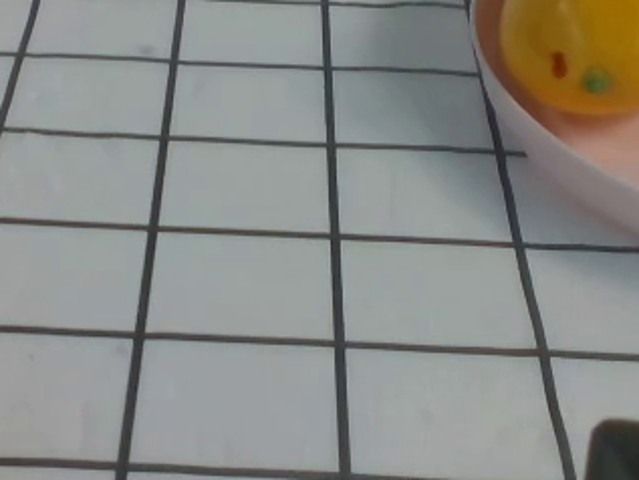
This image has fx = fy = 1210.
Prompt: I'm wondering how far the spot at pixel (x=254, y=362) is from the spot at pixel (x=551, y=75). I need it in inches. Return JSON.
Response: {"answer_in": 4.4}

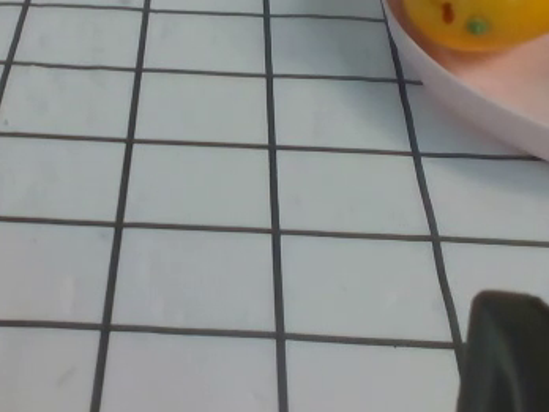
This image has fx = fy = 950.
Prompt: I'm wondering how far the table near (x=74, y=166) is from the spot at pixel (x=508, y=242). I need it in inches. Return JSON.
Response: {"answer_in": 5.3}

